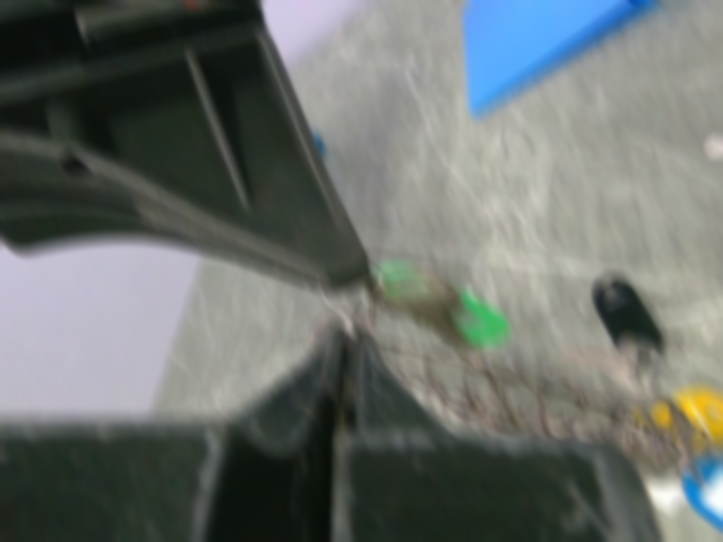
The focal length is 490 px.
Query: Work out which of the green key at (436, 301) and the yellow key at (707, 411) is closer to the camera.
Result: The green key.
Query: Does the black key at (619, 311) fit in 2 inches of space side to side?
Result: yes
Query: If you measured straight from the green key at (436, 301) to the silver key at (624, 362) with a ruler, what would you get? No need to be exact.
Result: Around 6 inches.
